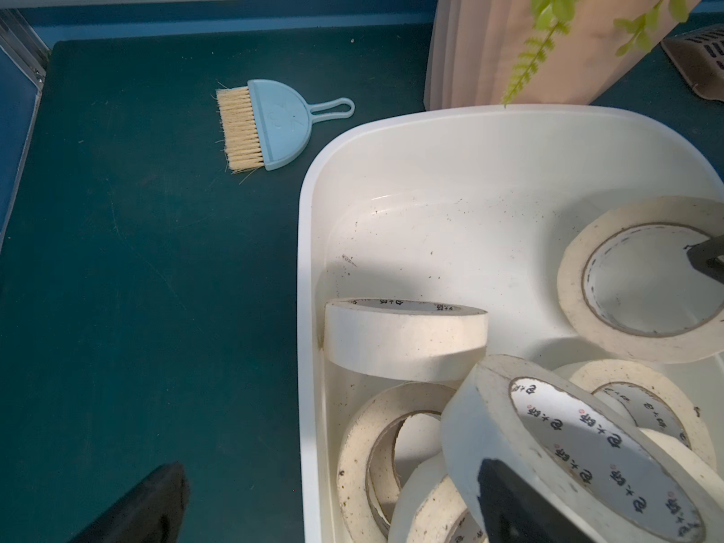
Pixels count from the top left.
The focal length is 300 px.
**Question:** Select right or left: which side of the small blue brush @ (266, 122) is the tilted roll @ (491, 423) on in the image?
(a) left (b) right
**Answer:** (b) right

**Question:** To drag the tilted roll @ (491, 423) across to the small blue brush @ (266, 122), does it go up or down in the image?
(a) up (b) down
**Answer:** (a) up

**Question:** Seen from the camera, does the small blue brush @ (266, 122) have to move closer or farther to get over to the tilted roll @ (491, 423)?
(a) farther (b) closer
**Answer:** (b) closer

